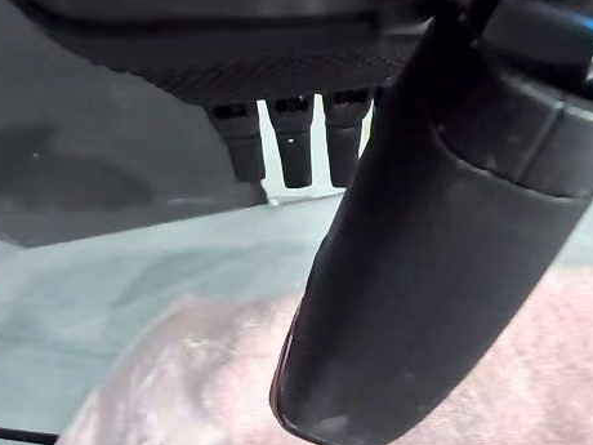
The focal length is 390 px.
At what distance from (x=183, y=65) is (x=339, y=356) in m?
0.061

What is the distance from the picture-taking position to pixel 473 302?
0.063 metres

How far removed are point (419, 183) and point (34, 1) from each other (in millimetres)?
58

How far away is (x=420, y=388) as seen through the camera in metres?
0.078

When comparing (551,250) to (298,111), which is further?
(298,111)

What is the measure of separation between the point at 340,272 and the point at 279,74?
0.040 m

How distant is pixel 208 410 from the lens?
7.32 inches

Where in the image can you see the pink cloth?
(569, 396)

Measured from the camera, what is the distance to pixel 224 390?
0.618 feet

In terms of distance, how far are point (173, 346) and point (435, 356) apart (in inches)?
6.83

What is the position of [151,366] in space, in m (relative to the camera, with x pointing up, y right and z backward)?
(-0.074, -0.074, -0.212)

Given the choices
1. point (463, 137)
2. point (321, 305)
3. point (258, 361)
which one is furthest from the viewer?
point (258, 361)

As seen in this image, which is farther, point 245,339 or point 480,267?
point 245,339

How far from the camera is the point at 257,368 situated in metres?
0.189

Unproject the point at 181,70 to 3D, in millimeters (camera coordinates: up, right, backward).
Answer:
(26, -20, -69)

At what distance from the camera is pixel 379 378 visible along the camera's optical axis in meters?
0.077

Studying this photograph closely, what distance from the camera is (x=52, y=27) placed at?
58mm

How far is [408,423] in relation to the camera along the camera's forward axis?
0.280ft
